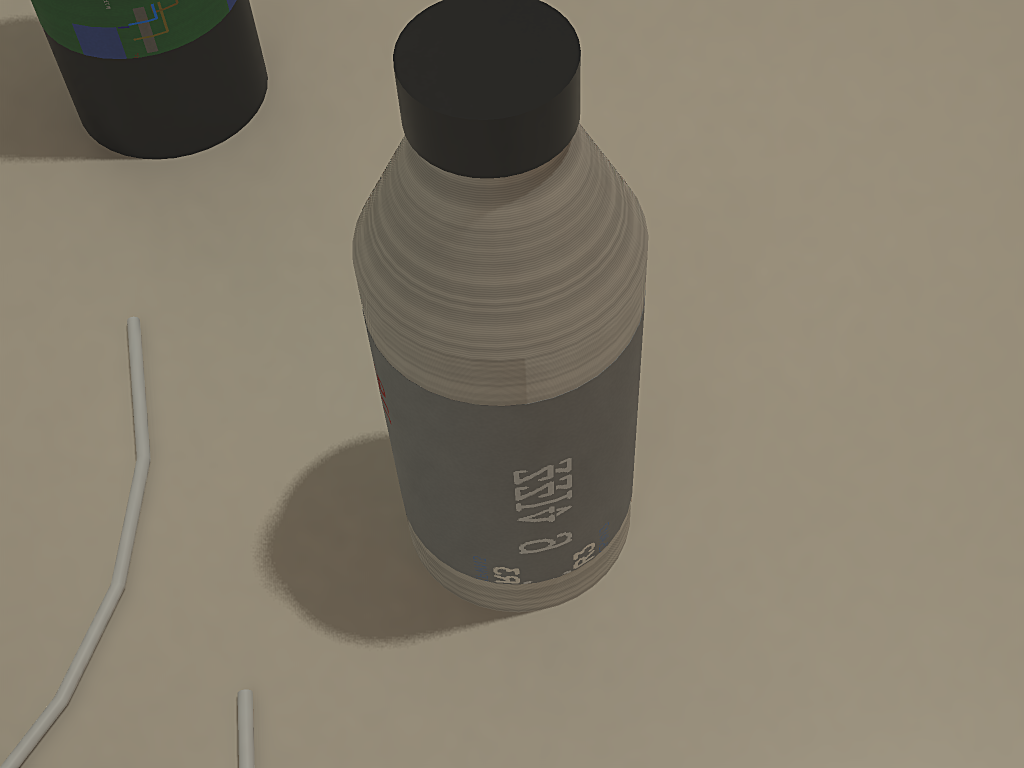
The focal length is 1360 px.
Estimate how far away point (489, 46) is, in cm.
21.8
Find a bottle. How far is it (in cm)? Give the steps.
Location: (504, 308)
Edge pixels: (362, 306), (644, 306)
Size in pixels = 644 − 362 = 282 px
Physical size ≈ 5.2 cm
Distance = focal length × physical size / size in pixels = 1360 × 5.2 / 282 = 25.1 cm
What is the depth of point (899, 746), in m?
0.302
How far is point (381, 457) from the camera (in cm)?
35.0
